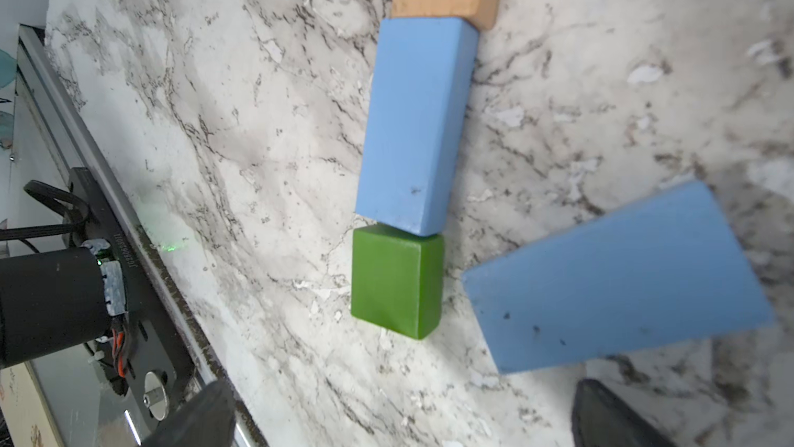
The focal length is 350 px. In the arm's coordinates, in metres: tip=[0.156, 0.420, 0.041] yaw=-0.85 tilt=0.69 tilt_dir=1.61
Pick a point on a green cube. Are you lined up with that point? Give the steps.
Green cube: at (398, 279)
Where the gripper would land if lowered straight down: (449, 352)
Offset right in the image ≈ -0.011 m
Offset up in the image ≈ 0.027 m
Image right, in the arm's axes = (cos(yaw), sin(yaw)) = (cos(-0.85), sin(-0.85)) = (0.660, -0.751)
Image up, in the arm's axes = (-sin(yaw), cos(yaw)) = (0.751, 0.660)
Move = offset right · image right + offset up · image up = -0.011 · (0.660, -0.751) + 0.027 · (0.751, 0.660) = (0.013, 0.026) m
Target = tip + move = (0.156, 0.420) + (0.013, 0.026) = (0.169, 0.446) m
Distance to move = √(0.013² + 0.026²) = 0.029 m
Lined up (within 0.02 m)? 0.029 ≥ 0.02, so no
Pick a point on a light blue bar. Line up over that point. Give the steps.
Light blue bar: at (418, 126)
Where the gripper would land if lowered straight down: (449, 352)
Offset right in the image ≈ -0.003 m
Offset up in the image ≈ 0.072 m
Image right, in the arm's axes = (cos(yaw), sin(yaw)) = (cos(-0.85), sin(-0.85)) = (0.660, -0.751)
Image up, in the arm's axes = (-sin(yaw), cos(yaw)) = (0.751, 0.660)
Move = offset right · image right + offset up · image up = -0.003 · (0.660, -0.751) + 0.072 · (0.751, 0.660) = (0.052, 0.050) m
Target = tip + move = (0.156, 0.420) + (0.052, 0.050) = (0.208, 0.470) m
Distance to move = √(0.052² + 0.050²) = 0.072 m
Lined up already (within 0.02 m)? 0.072 ≥ 0.02, so no
